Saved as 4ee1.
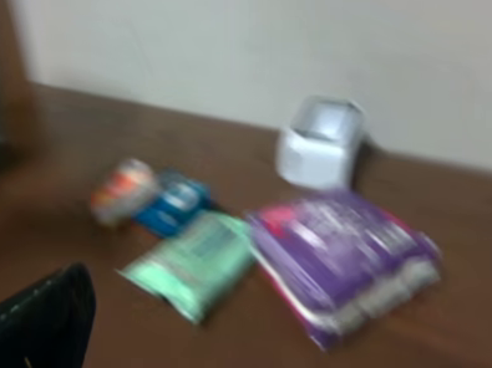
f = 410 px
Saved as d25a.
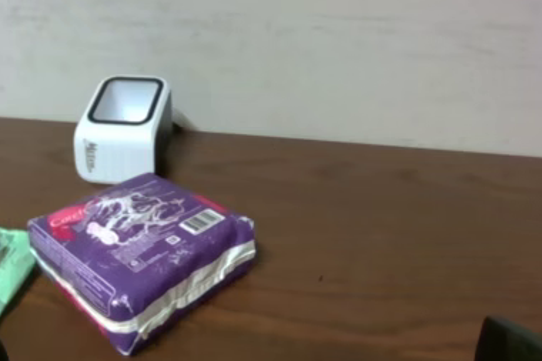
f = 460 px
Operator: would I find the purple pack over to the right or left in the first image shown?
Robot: right
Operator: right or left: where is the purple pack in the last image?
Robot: left
